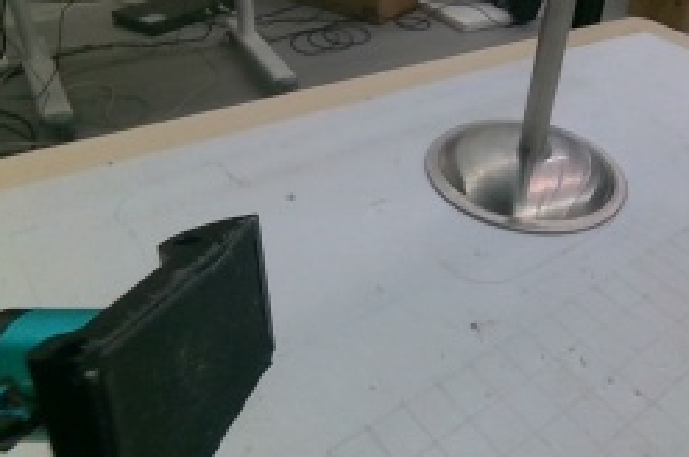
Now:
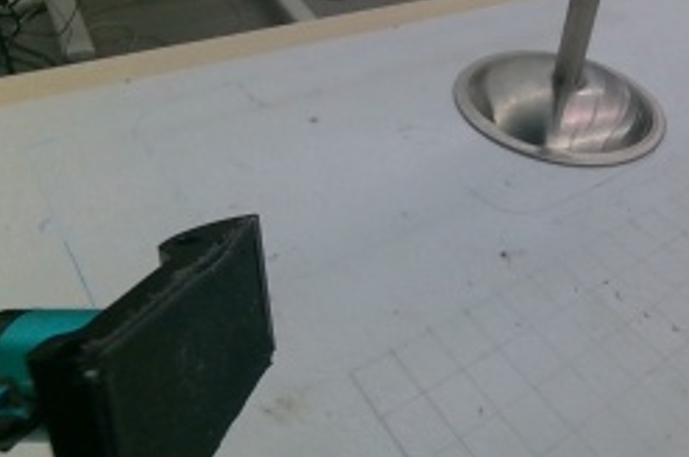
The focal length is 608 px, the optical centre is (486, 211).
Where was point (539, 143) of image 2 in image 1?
[507, 212]
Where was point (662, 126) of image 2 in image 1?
[623, 190]
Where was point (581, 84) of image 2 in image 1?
[546, 154]
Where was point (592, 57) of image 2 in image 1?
[556, 123]
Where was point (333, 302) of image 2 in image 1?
[311, 380]
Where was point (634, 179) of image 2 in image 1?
[597, 244]
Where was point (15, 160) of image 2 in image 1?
[0, 248]
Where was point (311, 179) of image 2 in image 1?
[288, 257]
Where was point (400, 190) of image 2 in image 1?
[374, 265]
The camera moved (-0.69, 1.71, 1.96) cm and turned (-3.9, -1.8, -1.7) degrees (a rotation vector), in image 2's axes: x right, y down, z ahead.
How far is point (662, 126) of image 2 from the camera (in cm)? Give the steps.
In image 1: (623, 190)
Lens distortion: small
Without the rotation = (623, 190) rotated by (3.9, 1.8, 1.7) degrees = (645, 153)
Shift in y = 153 - 126 = 27 px
Pixels from centre = 153 - 211 = -58 px
Depth = (focal length * move down - pixels from centre * move ahead) / shift = (608 * 1.71 - (-58) * 1.96) / 27 = (1039.68 - (-113.68)) / 27 = 1153.36 / 27 = 42.7 cm
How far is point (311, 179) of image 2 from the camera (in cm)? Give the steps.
In image 1: (288, 257)
Lens distortion: small
Without the rotation = (288, 257) rotated by (3.9, 1.8, 1.7) degrees = (309, 210)
Shift in y = 210 - 179 = 31 px
Pixels from centre = 210 - 211 = -1 px
Depth = (focal length * move down - pixels from centre * move ahead) / shift = (608 * 1.71 - (-1) * 1.96) / 31 = (1039.68 - (-1.96)) / 31 = 1041.64 / 31 = 33.6 cm
